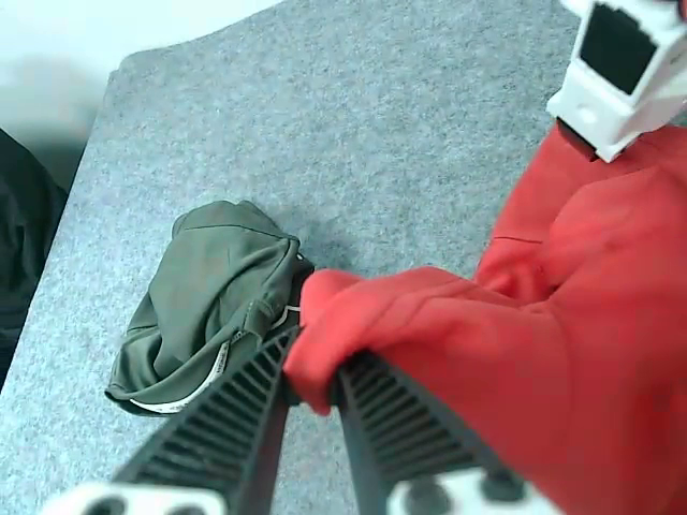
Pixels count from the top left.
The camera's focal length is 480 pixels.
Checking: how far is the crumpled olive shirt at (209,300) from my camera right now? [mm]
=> 276 mm from the camera.
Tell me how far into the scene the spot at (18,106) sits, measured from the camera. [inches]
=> Approximately 26 in.
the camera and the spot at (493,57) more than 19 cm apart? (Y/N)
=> Y
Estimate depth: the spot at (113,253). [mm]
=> That's 464 mm.
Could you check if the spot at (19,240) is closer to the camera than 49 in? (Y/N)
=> Y
